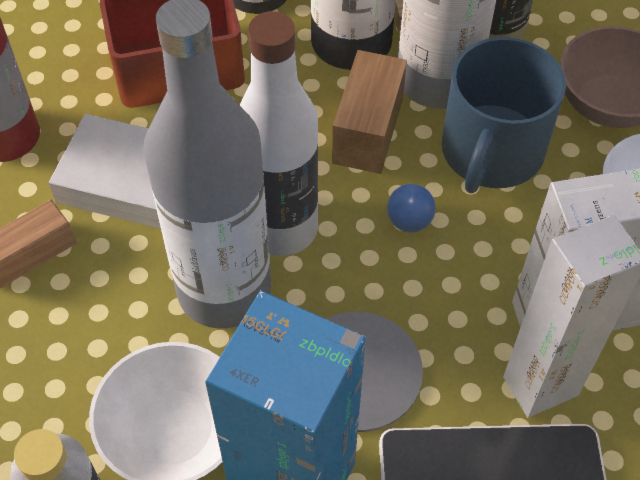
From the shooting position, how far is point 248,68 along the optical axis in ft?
3.143

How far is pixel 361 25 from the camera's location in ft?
2.984

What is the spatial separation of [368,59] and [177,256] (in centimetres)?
26.8

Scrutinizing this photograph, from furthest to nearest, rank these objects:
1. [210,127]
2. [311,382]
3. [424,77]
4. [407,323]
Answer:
[424,77]
[407,323]
[210,127]
[311,382]

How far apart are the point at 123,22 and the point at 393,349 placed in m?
0.394

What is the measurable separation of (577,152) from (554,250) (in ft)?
0.988

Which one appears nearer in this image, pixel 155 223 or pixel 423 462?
pixel 423 462

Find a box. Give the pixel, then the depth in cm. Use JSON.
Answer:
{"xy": [572, 313], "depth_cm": 63.7}

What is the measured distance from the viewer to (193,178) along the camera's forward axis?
65.2 cm

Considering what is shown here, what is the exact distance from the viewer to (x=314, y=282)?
0.837 metres

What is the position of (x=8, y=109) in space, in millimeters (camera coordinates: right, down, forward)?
(-255, -107, 854)

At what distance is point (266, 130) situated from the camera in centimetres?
72.3

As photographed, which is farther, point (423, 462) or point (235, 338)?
point (423, 462)

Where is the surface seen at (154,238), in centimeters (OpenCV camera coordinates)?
(-13.6, -0.1, 85.9)

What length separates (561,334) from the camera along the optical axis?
0.663 m

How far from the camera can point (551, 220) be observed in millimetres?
700

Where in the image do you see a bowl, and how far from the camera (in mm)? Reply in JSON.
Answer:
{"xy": [157, 414], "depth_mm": 771}

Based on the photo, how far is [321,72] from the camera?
95.6 centimetres

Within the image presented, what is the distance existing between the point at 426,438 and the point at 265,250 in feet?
0.592
